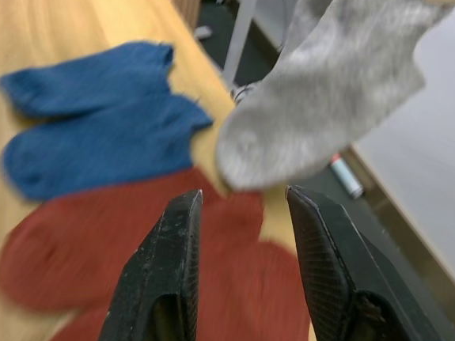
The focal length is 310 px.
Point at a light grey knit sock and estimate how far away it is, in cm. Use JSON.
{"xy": [338, 81], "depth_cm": 19.6}
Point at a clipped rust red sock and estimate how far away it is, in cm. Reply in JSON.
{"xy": [63, 257], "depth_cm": 20.2}
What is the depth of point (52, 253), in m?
0.202
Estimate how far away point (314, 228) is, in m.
0.076
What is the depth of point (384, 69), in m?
0.177
